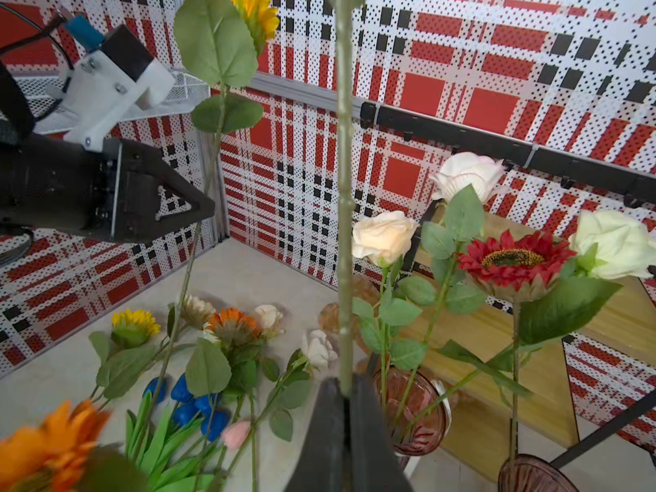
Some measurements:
From where the camera stands, is the point at (108, 400) or the point at (164, 323) closer? point at (108, 400)
How far is the point at (355, 411) from me, looking through this camera? (in millimetres) 77
Distance of the point at (411, 65) from the lens? (in millimetres) 454
Is the point at (384, 35) nearer to the point the photo was taken from than the point at (514, 453)? Write 1 for yes and 0 for no. 0
the depth at the point at (383, 21)? (in millimetres) 445
